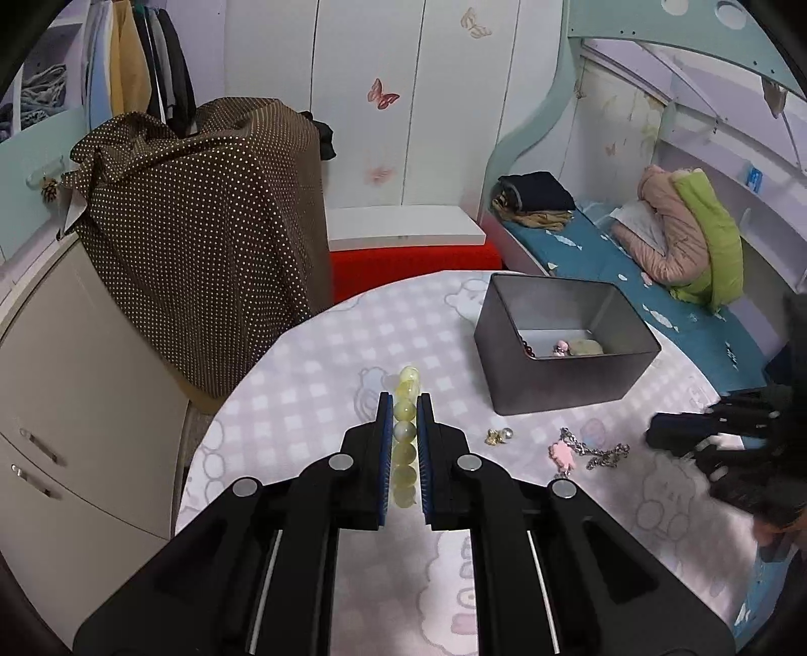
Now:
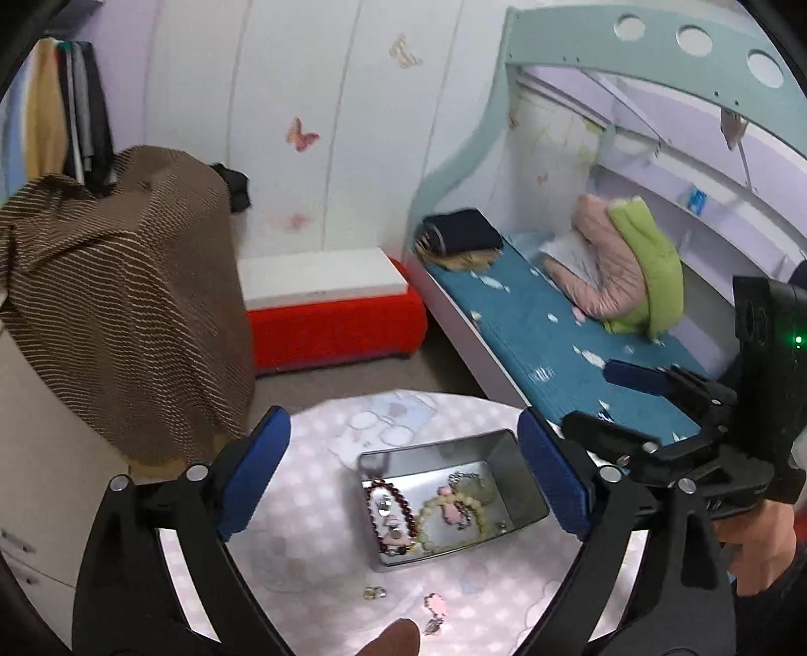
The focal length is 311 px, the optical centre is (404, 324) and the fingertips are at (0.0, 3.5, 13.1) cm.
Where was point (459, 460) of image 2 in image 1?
[567, 324]
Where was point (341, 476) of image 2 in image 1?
[459, 324]
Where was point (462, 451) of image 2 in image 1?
[570, 315]
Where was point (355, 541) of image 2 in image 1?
[475, 382]
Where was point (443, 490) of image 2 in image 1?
[557, 345]
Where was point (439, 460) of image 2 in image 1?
[552, 319]
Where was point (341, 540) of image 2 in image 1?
[461, 380]
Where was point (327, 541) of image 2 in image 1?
[447, 380]
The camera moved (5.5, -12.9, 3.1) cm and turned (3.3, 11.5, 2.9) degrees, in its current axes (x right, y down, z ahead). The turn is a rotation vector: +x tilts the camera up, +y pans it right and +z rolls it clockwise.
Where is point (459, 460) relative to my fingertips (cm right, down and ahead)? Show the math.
Match in image 1: (567, 324)
Lens distortion: too large to triangulate
Depth ≈ 28.2 cm
Right of the camera ≈ 5.4 cm
Down from the camera ≈ 13.4 cm
Offset = (right, down, depth) - fingertips = (5.4, 13.4, 28.2) - (0.0, 3.5, 13.1) = (5.4, 9.9, 15.1) cm
Is that point where the fingertips would close? no
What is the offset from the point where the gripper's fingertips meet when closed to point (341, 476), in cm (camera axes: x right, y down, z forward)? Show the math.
Match in image 1: (459, 324)
Lens distortion: too large to triangulate
Depth ≈ 26.8 cm
Right of the camera ≈ -6.0 cm
Down from the camera ≈ 14.5 cm
Offset = (right, down, depth) - fingertips = (-6.0, 14.5, 26.8) - (0.0, 3.5, 13.1) = (-6.0, 11.0, 13.7) cm
Is that point where the fingertips would close? no
